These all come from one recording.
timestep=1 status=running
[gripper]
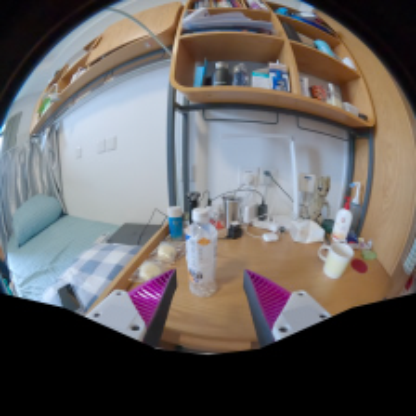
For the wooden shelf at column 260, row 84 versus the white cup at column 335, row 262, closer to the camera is the white cup.
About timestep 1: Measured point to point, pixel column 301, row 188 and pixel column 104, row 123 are 115.2 centimetres apart.
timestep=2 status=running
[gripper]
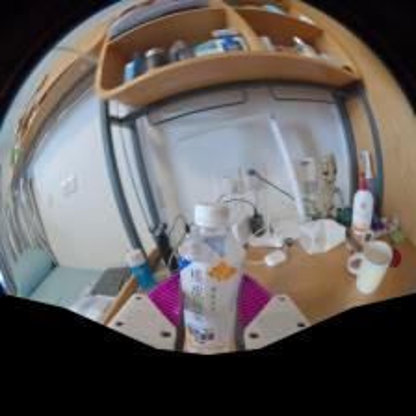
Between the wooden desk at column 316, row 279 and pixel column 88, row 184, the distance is 92.8 centimetres.
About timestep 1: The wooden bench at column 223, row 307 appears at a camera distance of 30.3 centimetres.
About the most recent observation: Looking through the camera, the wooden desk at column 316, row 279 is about 27.0 centimetres away.
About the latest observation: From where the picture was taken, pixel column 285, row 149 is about 43.8 centimetres away.
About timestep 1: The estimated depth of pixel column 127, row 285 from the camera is 34.0 centimetres.
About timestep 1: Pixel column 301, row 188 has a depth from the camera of 63.5 centimetres.
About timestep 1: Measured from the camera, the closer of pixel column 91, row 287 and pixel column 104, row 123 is pixel column 91, row 287.
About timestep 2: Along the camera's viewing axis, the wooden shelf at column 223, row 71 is 28.3 centimetres out.
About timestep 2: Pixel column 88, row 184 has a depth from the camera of 61.5 centimetres.
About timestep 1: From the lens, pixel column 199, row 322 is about 26.5 centimetres away.
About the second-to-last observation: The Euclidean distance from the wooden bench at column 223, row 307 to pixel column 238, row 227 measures 31.8 centimetres.
